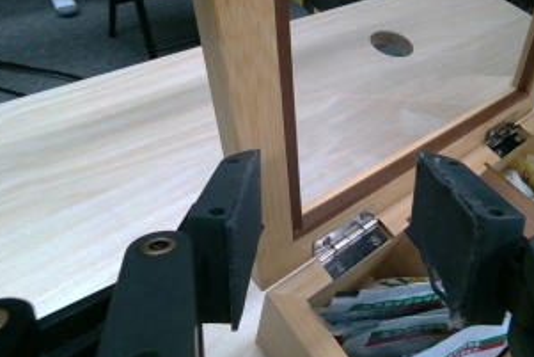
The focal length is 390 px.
Jaw opening for the metal hinge at <345, 247>? (Unit: mm)
=> roughly 18 mm
distance camera the metal hinge at <345, 247>
(Unit: mm)
=> roughly 177 mm
